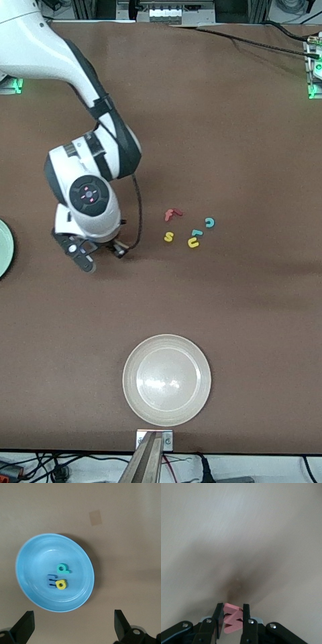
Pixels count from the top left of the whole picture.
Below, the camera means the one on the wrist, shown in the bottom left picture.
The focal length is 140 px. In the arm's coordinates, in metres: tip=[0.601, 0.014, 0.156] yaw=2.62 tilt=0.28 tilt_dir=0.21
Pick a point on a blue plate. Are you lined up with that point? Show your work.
Blue plate: at (37, 563)
Where the gripper would land: (92, 572)
Gap right in the image ≈ -0.144 m
Gap up in the image ≈ 0.008 m
Image right, in the arm's axes = (cos(yaw), sin(yaw)) = (cos(2.62), sin(2.62)) = (-0.867, 0.498)
Image up, in the arm's axes = (-sin(yaw), cos(yaw)) = (-0.498, -0.867)
Move = gap right · image right + gap up · image up = -0.144 · (-0.867, 0.498) + 0.008 · (-0.498, -0.867) = (0.121, -0.079) m
Target = tip + move = (0.601, 0.014) + (0.121, -0.079) = (0.722, -0.065) m
Length of the move = √(0.121² + (-0.079)²) = 0.145 m
Lined up (within 0.02 m)? 0.145 ≥ 0.02, so no
